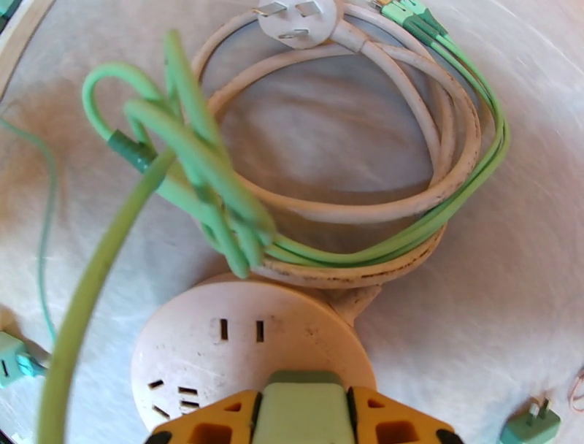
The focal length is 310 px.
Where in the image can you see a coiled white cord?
[421, 112]

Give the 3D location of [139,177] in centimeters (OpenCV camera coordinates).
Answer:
(-7.7, -2.9, 12.9)

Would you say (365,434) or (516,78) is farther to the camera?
(516,78)

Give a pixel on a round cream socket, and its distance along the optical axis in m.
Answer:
[220, 350], 0.102 m

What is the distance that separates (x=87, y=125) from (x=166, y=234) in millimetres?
82

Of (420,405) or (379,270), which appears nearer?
(379,270)

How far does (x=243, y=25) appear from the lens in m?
0.123

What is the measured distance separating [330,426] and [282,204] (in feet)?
0.263

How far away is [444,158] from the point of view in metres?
0.120

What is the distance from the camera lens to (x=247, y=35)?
0.413 feet

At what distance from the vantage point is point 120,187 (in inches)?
5.06

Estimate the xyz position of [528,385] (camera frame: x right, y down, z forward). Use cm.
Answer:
(14.3, 9.2, 13.3)

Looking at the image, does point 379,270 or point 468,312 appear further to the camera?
point 468,312

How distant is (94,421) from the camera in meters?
0.132

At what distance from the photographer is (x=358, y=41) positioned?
113 mm

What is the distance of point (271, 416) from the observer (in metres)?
0.070

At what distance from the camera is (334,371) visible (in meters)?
0.100

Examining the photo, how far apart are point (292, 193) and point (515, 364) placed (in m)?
0.157

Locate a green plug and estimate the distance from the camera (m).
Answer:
(303, 405), 0.077 m

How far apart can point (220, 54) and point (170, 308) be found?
0.118m
